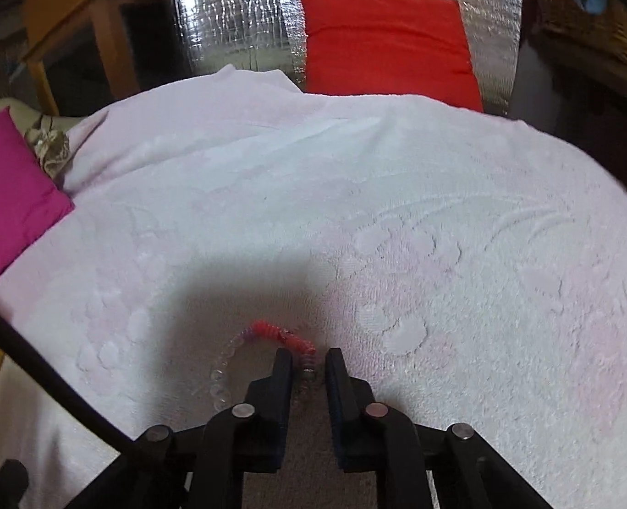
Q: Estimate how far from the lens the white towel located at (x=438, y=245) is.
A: I'd say 162 mm.
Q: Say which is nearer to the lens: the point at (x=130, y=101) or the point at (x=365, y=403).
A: The closer one is the point at (x=365, y=403).
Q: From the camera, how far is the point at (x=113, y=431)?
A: Somewhere near 43 mm.
